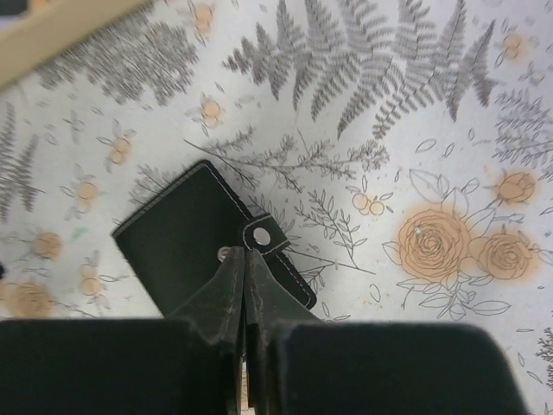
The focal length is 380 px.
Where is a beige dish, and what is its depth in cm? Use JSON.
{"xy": [15, 47], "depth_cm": 20.7}
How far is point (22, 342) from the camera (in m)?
0.032
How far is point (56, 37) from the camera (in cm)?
21.6
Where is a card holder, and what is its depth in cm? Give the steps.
Position in the image: (196, 220)
Opposite edges: (156, 302), (274, 221)
Size in pixels = √((274 - 156)² + (302 - 221)²) = 143 px
Physical size ≈ 8.4 cm
Depth = focal length × physical size / size in pixels = 380 × 8.4 / 143 = 22.3 cm
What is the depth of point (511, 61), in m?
0.211
